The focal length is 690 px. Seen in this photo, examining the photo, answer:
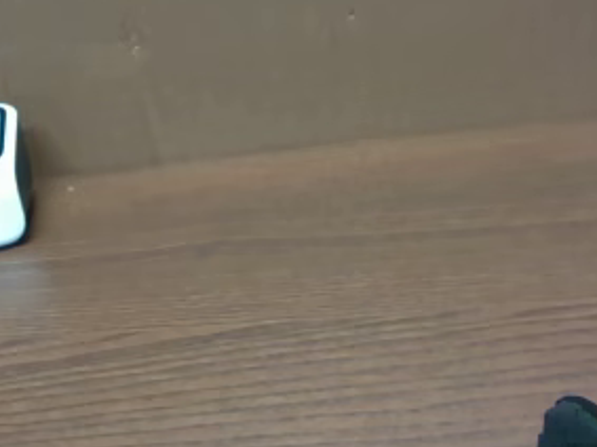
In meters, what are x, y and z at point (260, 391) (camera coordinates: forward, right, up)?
(0.370, -0.021, -0.089)

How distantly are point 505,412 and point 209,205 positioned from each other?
293mm

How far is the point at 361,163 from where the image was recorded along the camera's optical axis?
59.4cm

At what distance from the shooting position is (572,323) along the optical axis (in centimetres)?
39.0

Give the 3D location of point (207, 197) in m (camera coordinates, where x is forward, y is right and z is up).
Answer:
(0.574, -0.078, 0.023)

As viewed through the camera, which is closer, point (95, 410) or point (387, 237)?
point (95, 410)

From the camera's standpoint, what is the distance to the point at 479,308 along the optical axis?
409 millimetres

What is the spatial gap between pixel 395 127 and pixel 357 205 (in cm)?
12.6

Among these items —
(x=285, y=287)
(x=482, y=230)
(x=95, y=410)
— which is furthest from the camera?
(x=482, y=230)

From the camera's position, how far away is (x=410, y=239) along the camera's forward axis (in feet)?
1.580

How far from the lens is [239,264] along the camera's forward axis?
18.76 inches

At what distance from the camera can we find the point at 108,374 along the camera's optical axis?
39.1 centimetres

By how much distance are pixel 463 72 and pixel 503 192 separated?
0.423 ft

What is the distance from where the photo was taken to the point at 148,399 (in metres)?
0.371

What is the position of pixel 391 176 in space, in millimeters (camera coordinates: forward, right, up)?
(567, 73, 39)

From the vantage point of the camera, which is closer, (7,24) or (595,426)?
(595,426)

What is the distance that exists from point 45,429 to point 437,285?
242mm

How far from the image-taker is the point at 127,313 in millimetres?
444

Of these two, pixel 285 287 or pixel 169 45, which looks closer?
pixel 285 287

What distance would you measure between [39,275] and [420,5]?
1.223ft

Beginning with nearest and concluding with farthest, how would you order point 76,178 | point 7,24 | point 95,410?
point 95,410 → point 7,24 → point 76,178

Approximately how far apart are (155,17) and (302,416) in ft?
1.239

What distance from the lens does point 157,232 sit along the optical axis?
1.735ft
